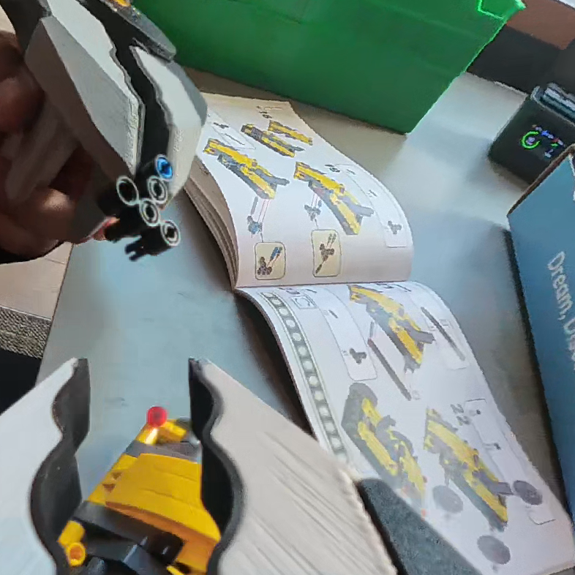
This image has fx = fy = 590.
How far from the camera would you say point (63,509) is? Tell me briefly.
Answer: By my estimate, point (63,509) is 0.089 m from the camera.
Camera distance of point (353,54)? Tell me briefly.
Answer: The camera depth at point (353,54) is 0.497 m.
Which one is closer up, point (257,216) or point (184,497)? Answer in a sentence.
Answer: Looking at point (257,216) and point (184,497), what sits nearer the lens is point (184,497).
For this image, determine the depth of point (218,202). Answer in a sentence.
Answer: In this image, the depth of point (218,202) is roughly 0.341 m.
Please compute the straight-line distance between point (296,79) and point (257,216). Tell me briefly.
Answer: distance from point (296,79) to point (257,216) is roughly 0.200 m
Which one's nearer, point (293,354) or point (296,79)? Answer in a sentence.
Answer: Between point (293,354) and point (296,79), the one closer to the camera is point (293,354).
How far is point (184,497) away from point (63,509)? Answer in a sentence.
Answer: The actual distance between point (184,497) and point (63,509) is close to 0.091 m.
